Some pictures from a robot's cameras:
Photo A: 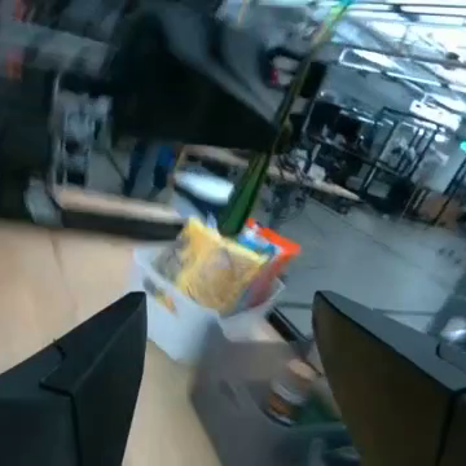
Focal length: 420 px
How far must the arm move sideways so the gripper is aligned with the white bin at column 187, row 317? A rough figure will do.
14 mm to the left
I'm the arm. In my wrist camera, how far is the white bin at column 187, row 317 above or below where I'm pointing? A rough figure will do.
188 mm down
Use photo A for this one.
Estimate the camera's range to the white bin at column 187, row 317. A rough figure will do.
455 mm
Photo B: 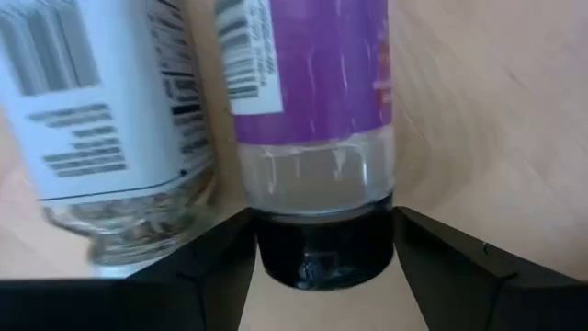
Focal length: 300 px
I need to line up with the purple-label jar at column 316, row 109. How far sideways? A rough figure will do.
6 mm to the left
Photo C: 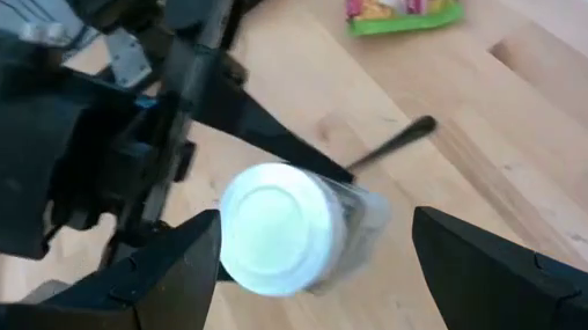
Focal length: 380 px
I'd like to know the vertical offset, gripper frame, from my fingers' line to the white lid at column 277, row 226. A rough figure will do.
10 mm down
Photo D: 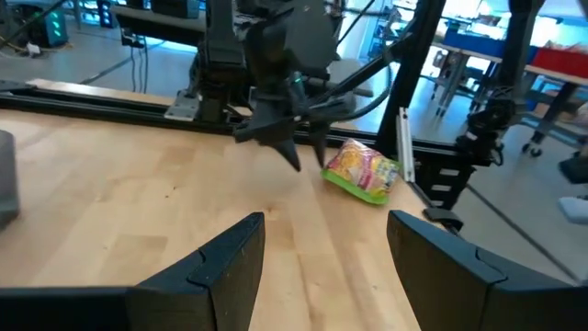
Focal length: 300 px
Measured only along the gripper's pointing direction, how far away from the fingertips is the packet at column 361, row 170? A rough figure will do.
338 mm
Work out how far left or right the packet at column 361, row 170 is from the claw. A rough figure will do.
90 mm to the right
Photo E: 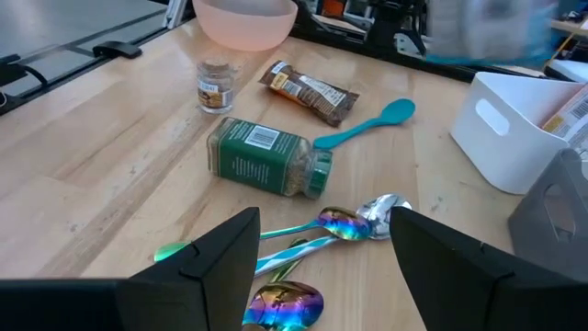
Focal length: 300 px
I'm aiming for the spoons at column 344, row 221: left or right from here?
right
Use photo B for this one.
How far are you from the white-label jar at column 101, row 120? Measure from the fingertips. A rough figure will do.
75 mm
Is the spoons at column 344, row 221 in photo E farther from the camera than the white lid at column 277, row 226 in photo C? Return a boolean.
true
